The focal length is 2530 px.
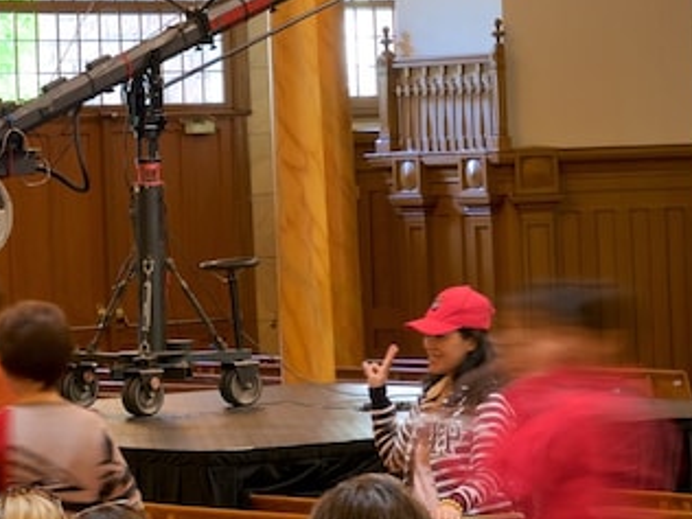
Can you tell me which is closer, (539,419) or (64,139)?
(539,419)

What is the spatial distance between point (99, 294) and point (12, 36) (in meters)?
2.13

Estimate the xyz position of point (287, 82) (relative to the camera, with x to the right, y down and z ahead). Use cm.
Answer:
(-30, -92, 1321)

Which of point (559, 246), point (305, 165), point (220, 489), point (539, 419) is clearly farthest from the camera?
point (559, 246)

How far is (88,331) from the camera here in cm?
1939

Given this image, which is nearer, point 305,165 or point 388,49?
point 305,165

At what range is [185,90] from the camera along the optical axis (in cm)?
2024

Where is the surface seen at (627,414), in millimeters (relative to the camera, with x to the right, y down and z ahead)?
(574, 318, 5267)

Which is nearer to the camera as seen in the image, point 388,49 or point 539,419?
point 539,419

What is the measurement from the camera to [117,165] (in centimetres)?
1981

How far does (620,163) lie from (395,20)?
231 centimetres

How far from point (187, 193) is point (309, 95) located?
692 centimetres

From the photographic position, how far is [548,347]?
17.3 feet

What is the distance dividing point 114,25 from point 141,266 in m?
9.52

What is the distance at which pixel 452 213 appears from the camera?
19.0 m

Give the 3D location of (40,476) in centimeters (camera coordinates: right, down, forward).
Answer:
(-66, 47, 542)

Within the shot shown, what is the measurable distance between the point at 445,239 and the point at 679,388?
15.7ft

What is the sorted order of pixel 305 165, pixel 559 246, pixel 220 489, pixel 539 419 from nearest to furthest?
pixel 539 419 → pixel 220 489 → pixel 305 165 → pixel 559 246

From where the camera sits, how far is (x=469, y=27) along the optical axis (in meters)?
18.9

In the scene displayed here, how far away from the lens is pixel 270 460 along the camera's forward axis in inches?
392

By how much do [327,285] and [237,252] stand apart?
23.8ft

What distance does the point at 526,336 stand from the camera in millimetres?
5309

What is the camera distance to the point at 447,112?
62.5ft
